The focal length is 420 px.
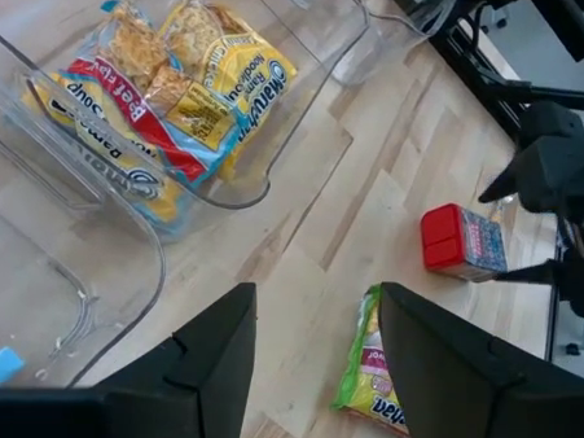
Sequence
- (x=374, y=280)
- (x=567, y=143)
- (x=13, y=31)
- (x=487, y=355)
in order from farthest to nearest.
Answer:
(x=374, y=280) → (x=567, y=143) → (x=13, y=31) → (x=487, y=355)

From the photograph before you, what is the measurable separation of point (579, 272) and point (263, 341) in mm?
240

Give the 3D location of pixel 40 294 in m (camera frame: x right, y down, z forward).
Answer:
(-0.149, 0.045, 0.243)

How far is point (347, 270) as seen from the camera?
386mm

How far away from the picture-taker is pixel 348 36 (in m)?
0.509

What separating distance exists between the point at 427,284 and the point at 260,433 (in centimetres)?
23.9

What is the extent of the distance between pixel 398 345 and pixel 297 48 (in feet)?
1.361

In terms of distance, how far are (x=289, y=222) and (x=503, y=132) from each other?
0.466 m

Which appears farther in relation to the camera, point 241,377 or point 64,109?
point 64,109

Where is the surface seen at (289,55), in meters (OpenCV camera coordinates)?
(-0.003, -0.171, 0.439)

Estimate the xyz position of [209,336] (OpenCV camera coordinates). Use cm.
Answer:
(-1.5, 2.1, 7.3)

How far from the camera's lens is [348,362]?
1.091ft

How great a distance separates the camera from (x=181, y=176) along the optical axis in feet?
0.903

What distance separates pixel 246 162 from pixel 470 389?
31.3 centimetres

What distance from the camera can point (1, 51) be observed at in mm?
275

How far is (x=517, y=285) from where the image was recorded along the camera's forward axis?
1.773 ft

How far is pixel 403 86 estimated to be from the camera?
54.4 centimetres

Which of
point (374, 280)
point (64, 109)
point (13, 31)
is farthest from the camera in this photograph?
point (374, 280)

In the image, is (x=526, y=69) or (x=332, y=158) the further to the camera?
(x=526, y=69)

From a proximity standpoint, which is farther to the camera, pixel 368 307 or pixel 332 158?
pixel 332 158

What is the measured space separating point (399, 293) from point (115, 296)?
8.69 inches

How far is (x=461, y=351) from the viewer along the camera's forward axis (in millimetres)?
69

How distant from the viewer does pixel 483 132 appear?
62.6cm
